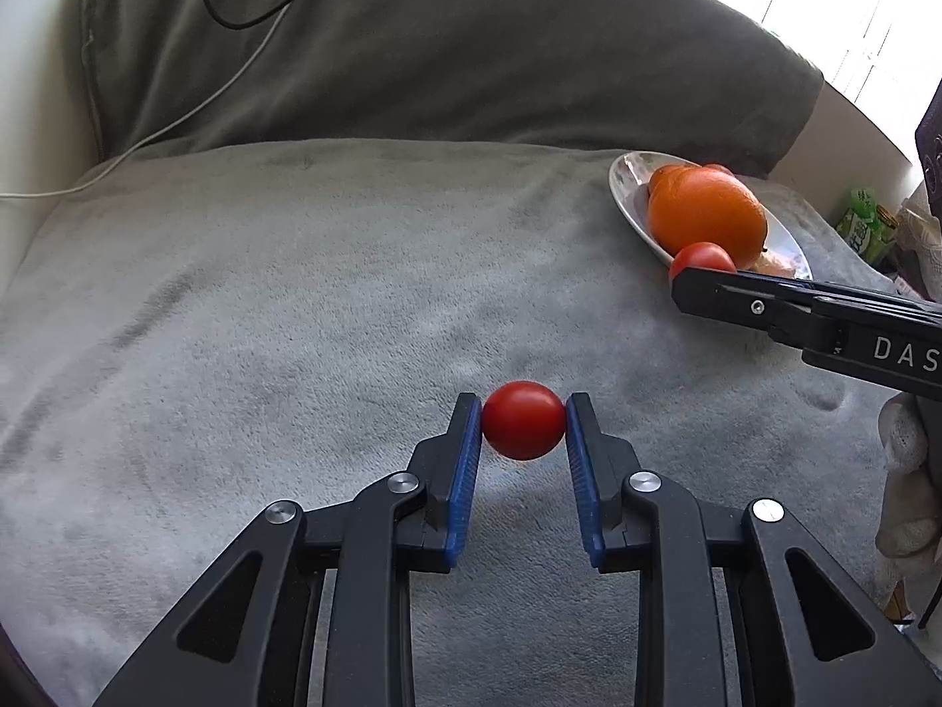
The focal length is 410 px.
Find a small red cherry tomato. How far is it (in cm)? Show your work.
Pixel: (523, 419)
Opposite edges: (523, 380), (523, 461)
Apparent size = 461 - 380 = 81 px
Physical size ≈ 2.4 cm
Depth = focal length × physical size / apparent size = 410 × 2.4 / 81 = 12.1 cm
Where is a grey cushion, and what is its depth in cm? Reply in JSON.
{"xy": [300, 290], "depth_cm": 17.2}
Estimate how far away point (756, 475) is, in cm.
16.0
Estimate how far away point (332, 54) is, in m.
0.240
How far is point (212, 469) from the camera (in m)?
0.106
